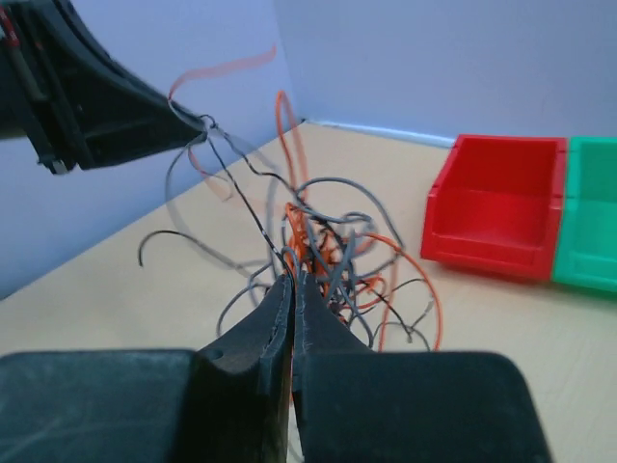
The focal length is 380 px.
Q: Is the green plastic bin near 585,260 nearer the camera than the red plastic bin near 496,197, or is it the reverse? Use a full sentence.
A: The nearer to the camera, of the green plastic bin near 585,260 and the red plastic bin near 496,197, is the green plastic bin.
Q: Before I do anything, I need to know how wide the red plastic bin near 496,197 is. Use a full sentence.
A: For the red plastic bin near 496,197, the width is 12.0 centimeters.
